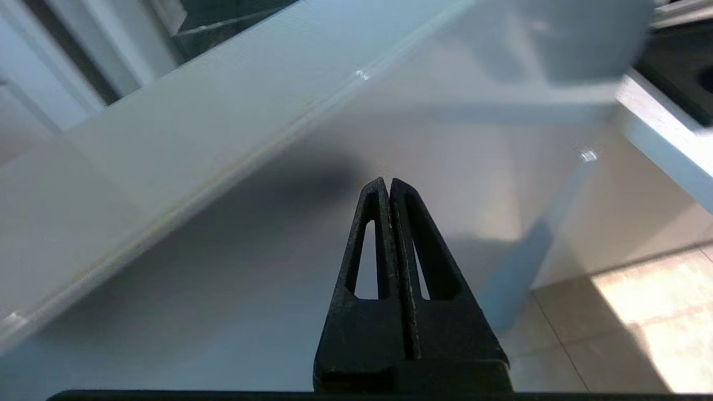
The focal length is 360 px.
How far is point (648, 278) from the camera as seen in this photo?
1206 millimetres

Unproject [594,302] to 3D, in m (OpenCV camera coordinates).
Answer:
(0.796, 0.344, 1.178)

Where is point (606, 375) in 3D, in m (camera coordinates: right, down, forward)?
(0.748, 0.523, 1.046)

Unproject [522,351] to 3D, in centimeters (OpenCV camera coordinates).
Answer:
(52.7, 47.8, 111.3)

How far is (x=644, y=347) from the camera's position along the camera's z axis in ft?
3.542

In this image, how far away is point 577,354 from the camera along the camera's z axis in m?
1.091

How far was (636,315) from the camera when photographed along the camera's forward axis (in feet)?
3.735

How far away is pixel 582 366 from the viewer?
1068 millimetres

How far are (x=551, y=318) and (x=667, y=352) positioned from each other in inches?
12.76

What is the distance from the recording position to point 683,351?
1.058 metres

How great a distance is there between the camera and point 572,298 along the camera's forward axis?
1194 millimetres

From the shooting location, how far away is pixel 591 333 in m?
1.122

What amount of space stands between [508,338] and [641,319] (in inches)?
17.02

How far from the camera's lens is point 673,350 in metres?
1.063
